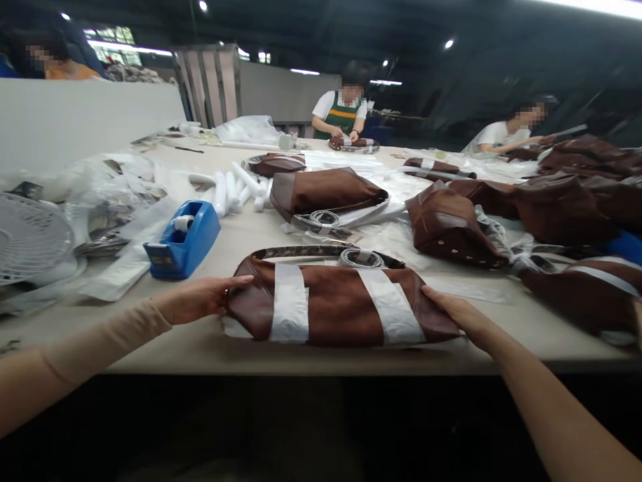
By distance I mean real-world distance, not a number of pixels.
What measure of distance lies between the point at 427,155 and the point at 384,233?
4.992 feet

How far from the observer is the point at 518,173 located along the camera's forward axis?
162.3 cm

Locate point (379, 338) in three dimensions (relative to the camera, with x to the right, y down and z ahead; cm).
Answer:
(7.5, 16.8, 28.7)

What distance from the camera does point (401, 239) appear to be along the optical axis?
2.024ft

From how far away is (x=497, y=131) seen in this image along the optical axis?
1.983 m

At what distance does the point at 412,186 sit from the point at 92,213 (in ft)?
3.472

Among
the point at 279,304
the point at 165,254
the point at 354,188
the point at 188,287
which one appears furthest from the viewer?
the point at 354,188

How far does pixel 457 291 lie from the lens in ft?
1.571

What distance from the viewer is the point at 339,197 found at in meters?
0.593

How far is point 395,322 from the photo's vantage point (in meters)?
0.305

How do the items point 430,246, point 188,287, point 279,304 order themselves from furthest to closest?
1. point 430,246
2. point 279,304
3. point 188,287

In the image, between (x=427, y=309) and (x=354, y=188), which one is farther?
(x=354, y=188)

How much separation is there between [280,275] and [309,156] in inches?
45.65

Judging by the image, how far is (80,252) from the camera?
1.102 feet

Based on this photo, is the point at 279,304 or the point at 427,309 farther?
the point at 427,309

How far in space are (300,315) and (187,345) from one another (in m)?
0.165

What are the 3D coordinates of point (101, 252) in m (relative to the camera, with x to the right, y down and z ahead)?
(-0.427, 0.029, 0.374)

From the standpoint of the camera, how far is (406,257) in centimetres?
54.9

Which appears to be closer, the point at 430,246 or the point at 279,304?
the point at 279,304

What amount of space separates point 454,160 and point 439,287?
1.610 m

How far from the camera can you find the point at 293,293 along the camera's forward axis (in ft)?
1.028

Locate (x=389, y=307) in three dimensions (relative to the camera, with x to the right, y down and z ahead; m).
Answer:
(0.098, 0.129, 0.324)

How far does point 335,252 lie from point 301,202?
0.185 meters
